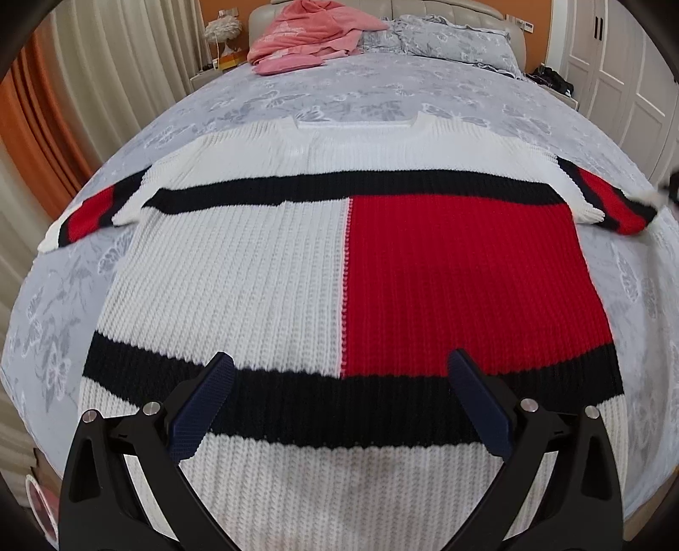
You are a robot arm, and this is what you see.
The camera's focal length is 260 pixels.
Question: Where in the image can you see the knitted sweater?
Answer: <296, 263>

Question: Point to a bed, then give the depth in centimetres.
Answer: <339, 93>, 45 cm

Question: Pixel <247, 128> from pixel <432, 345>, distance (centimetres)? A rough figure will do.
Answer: 41

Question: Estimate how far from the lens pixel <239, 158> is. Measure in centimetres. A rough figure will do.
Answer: 30

